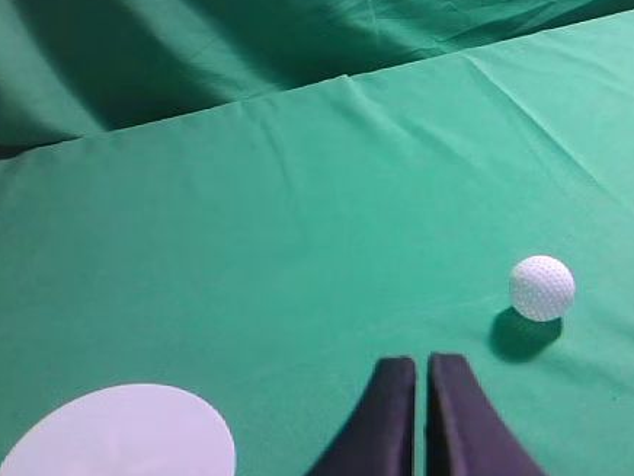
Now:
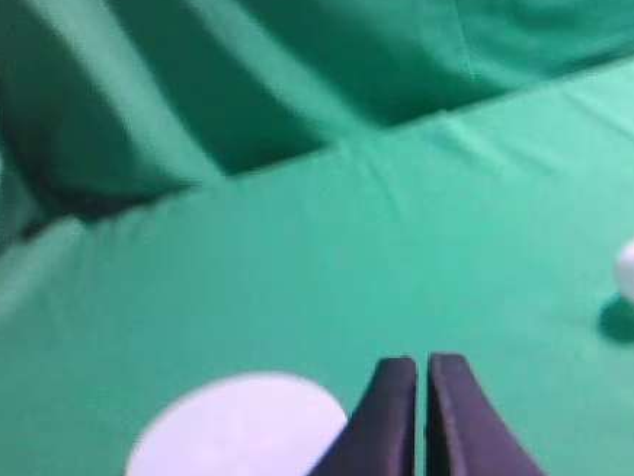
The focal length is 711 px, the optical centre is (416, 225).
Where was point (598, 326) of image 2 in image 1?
[488, 341]
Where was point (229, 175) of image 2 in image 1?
[109, 129]
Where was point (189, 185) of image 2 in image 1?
[63, 139]
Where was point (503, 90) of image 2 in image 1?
[408, 55]
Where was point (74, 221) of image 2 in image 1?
out of view
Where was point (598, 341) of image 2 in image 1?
[487, 357]
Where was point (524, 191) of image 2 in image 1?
[424, 177]
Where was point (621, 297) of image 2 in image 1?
[513, 313]
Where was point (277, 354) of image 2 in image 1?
[157, 356]
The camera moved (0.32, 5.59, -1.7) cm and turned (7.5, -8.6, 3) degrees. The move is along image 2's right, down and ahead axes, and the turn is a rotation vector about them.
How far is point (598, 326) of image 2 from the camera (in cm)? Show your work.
Same point in image 1: (488, 341)
Lens distortion: small
Without the rotation = (488, 341) rotated by (-7.5, 8.6, -3) degrees = (611, 437)
Parallax in y = 437 - 326 = 111 px
Pixels from centre = 437 - 225 = 212 px
Depth = (focal length × move down - pixels from centre × move ahead) / parallax = (711 × 5.59 - 212 × (-1.7)) / 111 = (3974.49 - (-360.4)) / 111 = 4334.89 / 111 = 39.1 cm
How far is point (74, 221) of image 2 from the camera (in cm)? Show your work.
Same point in image 1: out of view, so can't triangulate
Depth ≈ 59.4 cm
